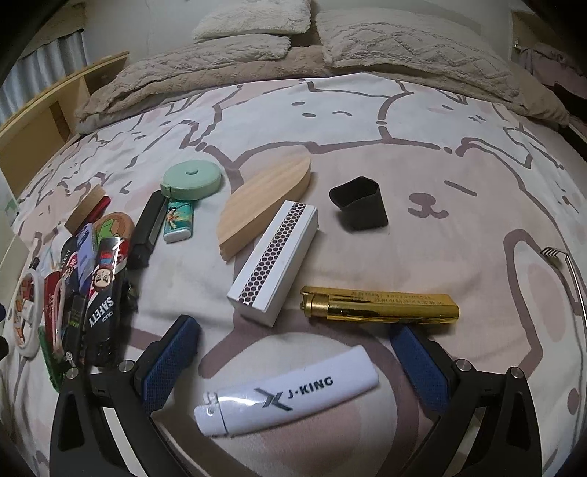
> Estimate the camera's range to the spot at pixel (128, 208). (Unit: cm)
17.3cm
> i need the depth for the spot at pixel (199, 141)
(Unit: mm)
234mm
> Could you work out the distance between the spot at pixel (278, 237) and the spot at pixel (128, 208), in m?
0.169m
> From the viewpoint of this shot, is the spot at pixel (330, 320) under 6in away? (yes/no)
yes
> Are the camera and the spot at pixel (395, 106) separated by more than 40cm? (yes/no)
no
